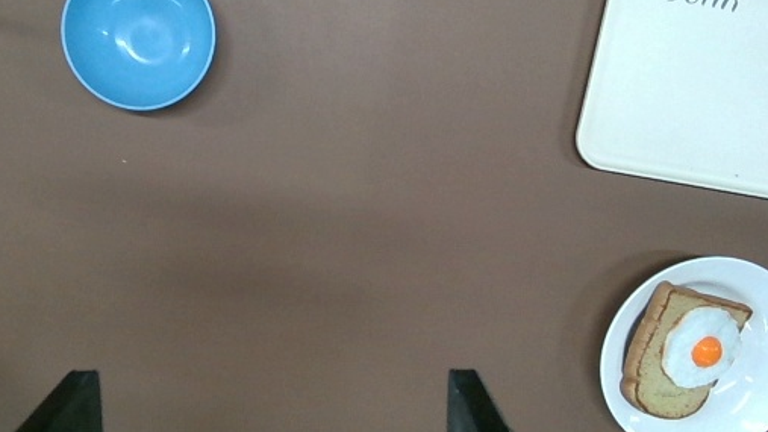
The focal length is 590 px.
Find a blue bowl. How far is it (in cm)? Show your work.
Position in the image: (138, 20)
Endpoints: (62, 32), (214, 32)
Size in pixels = 214 - 62 = 152 px
True size ≈ 13.3 cm
Distance from the camera = focal length × true size / size in pixels = 590 × 13.3 / 152 = 51.6 cm
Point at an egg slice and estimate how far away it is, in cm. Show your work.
Position in the image: (700, 349)
Endpoints: (670, 378), (731, 317)
Size in pixels = √((731 - 670)² + (378 - 317)²) = 86 px
True size ≈ 8.7 cm
Distance from the camera = focal length × true size / size in pixels = 590 × 8.7 / 86 = 59.7 cm
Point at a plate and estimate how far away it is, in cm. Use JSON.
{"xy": [752, 396], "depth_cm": 61.6}
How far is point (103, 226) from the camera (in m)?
0.58
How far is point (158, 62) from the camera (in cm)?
55.4
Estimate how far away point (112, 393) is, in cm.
60.7
